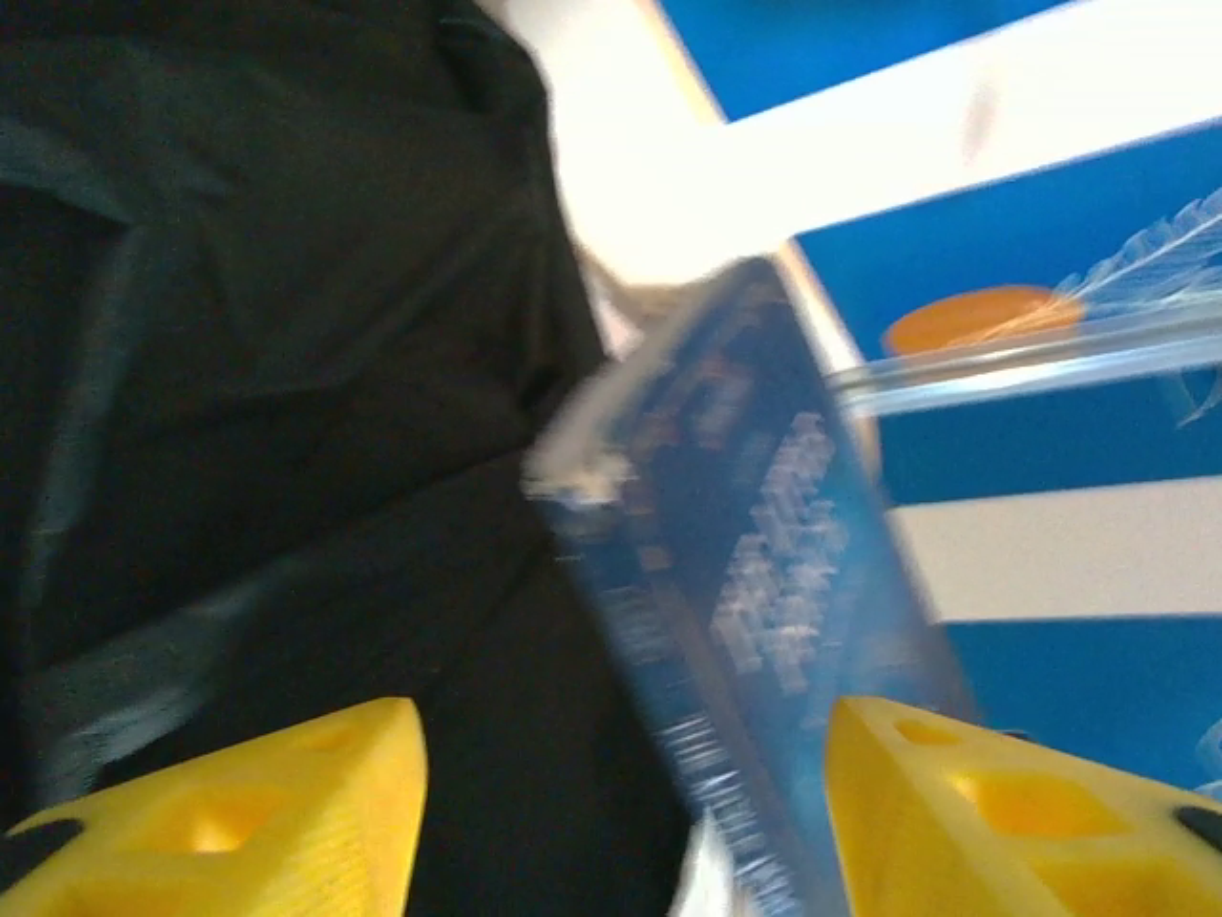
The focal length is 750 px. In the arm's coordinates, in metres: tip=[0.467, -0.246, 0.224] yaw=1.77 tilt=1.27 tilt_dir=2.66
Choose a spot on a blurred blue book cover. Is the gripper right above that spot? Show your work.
Blurred blue book cover: pixel (764, 574)
Where the gripper would land: left of the picture
Offset right in the picture ~ 0.061 m
Offset up in the picture ~ 0.031 m
Picture right, in the arm's axes = (cos(yaw), sin(yaw)) = (cos(1.77), sin(1.77)) = (-0.198, 0.980)
Picture up, in the arm's axes = (-sin(yaw), cos(yaw)) = (-0.980, -0.198)
Move = offset right * picture right + offset up * picture up = 0.061 * (-0.198, 0.980) + 0.031 * (-0.980, -0.198) = (-0.042, 0.054) m
Target = tip + move = (0.467, -0.246) + (-0.042, 0.054) = (0.425, -0.192) m
Distance to move = sqrt((-0.042)**2 + 0.054**2) = 0.068 m
Lined up (within 0.02 m)? 0.068 >= 0.02, so no
